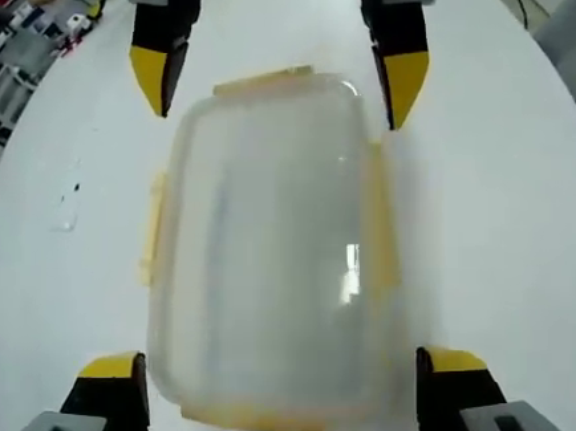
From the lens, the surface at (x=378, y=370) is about 6 in away.
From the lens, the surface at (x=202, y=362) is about 7 in away.
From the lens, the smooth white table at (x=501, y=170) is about 7 in away.
